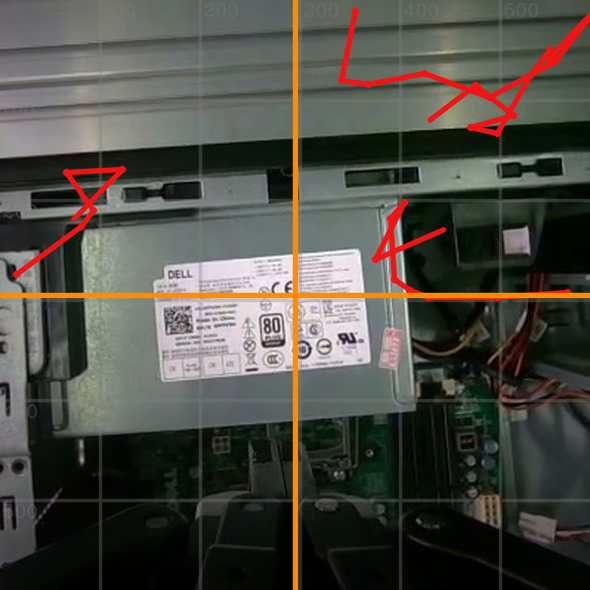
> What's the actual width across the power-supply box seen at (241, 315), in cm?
7.6 cm
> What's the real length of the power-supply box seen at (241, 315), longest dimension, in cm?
11.8 cm
